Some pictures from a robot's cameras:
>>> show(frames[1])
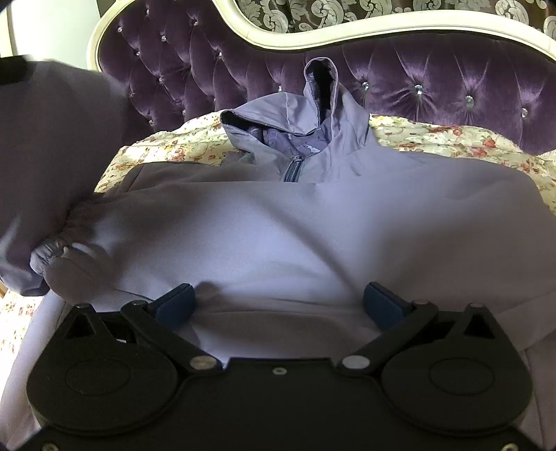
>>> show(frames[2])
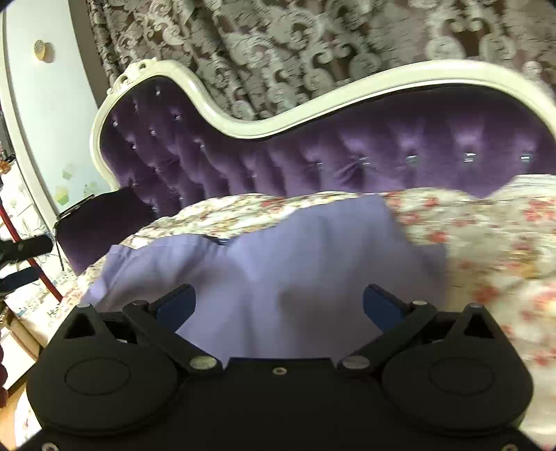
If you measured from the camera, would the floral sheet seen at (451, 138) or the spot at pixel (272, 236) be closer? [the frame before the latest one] The spot at pixel (272, 236) is closer to the camera.
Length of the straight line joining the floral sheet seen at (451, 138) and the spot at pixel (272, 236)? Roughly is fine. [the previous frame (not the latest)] Roughly 0.29 m.
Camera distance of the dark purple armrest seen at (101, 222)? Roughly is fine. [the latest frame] About 0.68 m from the camera.
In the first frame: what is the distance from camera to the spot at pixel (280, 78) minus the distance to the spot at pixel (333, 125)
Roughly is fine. Around 0.21 m, I think.
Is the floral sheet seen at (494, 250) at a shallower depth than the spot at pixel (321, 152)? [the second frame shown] Yes.
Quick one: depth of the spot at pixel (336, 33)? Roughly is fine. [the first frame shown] About 0.38 m.
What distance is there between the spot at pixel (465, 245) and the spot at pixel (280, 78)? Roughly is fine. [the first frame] Just about 0.50 m.
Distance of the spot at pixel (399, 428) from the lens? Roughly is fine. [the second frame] That's 0.03 m.
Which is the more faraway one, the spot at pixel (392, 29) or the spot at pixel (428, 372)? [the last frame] It would be the spot at pixel (392, 29).
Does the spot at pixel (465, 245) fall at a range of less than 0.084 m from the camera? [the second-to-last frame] No.
